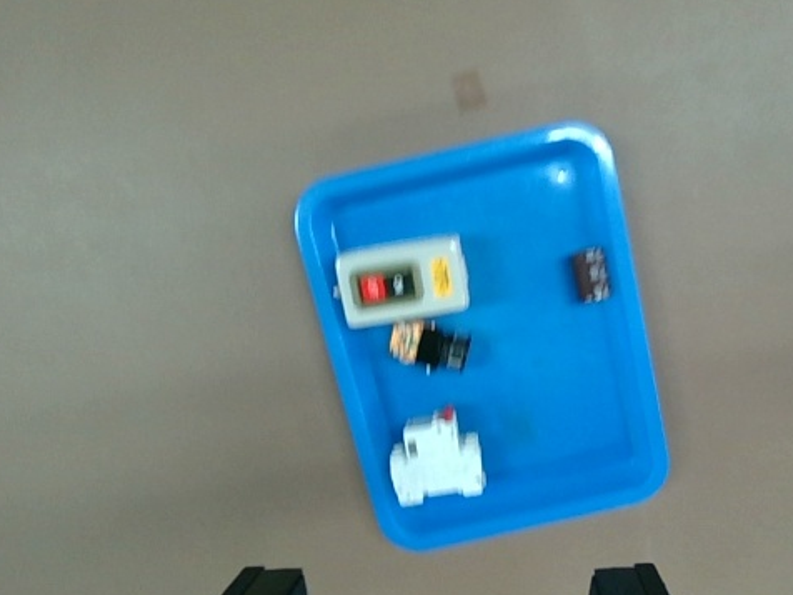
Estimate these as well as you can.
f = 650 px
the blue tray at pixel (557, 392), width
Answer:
It measures about 26.2 centimetres.
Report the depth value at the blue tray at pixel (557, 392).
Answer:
58.4 centimetres from the camera.
